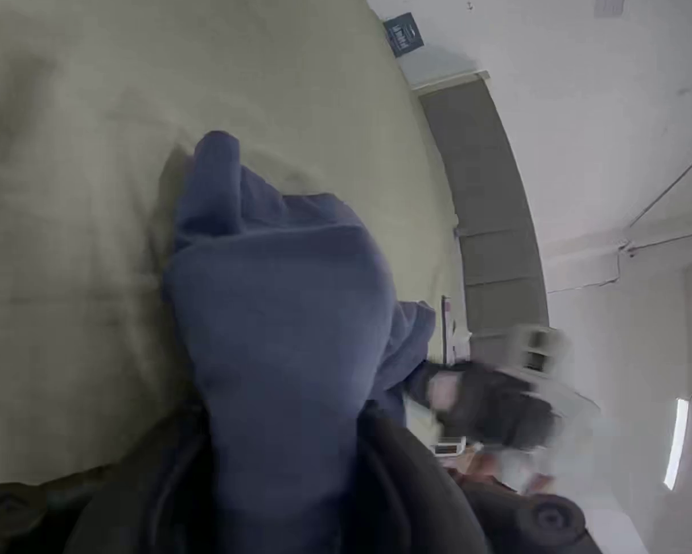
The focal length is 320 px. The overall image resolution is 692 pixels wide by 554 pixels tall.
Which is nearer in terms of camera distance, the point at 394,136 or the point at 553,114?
the point at 394,136

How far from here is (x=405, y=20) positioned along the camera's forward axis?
878mm

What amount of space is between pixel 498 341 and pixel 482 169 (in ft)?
1.871

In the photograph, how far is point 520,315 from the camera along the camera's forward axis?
936 millimetres

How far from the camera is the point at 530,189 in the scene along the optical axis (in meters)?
1.685

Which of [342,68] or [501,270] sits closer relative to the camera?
[342,68]

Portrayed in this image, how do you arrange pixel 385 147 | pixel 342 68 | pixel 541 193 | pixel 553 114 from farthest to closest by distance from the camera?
1. pixel 541 193
2. pixel 553 114
3. pixel 385 147
4. pixel 342 68

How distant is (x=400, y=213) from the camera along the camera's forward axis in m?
0.390

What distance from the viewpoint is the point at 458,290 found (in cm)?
92.2

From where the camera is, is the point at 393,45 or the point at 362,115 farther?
the point at 393,45

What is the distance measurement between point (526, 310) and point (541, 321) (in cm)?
6.4

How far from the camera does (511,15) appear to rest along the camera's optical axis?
830mm

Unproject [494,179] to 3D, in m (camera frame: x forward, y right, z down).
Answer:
(1.019, 0.524, -0.322)

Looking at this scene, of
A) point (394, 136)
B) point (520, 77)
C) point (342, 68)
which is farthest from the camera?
point (520, 77)

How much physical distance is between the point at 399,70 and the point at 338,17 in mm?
591

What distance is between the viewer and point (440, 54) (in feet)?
3.441

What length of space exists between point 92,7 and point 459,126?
1.252 m

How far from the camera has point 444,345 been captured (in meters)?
0.690

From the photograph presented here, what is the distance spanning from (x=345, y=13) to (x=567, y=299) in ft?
6.055

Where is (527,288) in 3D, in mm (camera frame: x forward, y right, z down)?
(942, 582, 45)

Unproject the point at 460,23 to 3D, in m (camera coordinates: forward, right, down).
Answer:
(0.892, 0.463, -0.888)

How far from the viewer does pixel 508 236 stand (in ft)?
3.221

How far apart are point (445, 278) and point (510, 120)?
130.1 centimetres
